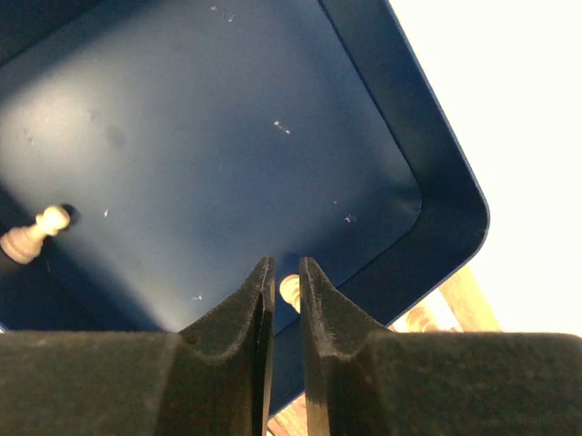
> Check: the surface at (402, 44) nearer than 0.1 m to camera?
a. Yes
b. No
b
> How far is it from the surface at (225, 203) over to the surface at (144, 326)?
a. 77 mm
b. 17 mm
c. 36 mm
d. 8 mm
a
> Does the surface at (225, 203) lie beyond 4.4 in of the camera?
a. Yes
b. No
a
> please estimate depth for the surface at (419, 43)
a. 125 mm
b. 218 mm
b
